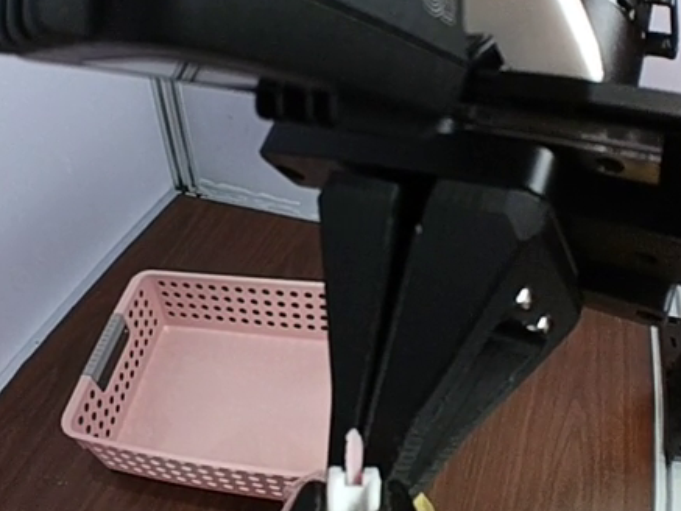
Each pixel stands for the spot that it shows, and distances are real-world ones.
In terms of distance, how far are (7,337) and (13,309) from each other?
0.036 m

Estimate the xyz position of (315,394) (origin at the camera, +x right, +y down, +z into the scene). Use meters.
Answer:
(-0.025, 0.141, 0.520)

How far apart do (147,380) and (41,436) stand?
0.137 metres

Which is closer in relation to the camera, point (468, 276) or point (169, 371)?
point (468, 276)

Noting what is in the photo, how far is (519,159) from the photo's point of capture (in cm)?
8.7

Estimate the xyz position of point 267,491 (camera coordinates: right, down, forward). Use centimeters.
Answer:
(-6.3, 20.4, 42.1)

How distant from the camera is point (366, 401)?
0.102 metres

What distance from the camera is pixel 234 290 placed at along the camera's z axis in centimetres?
54.4

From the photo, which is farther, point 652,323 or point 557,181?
point 652,323

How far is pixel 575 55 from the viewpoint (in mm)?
82

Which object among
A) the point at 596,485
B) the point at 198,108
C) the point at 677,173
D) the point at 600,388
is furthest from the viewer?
the point at 198,108

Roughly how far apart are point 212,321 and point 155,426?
5.41 inches

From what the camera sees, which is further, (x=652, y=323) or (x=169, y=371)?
(x=169, y=371)

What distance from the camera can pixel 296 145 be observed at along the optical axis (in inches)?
4.43

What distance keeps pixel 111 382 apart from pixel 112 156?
345 mm

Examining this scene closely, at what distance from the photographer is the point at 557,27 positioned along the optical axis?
7.8 centimetres

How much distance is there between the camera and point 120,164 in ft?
2.299

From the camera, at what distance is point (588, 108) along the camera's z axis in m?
0.083

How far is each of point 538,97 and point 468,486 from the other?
433 mm

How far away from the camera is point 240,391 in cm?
52.5

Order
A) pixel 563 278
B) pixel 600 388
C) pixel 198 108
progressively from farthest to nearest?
pixel 198 108, pixel 600 388, pixel 563 278

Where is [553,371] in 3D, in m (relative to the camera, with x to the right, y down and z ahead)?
(0.230, 0.127, 0.527)

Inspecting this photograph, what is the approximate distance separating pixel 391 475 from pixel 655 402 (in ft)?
1.699
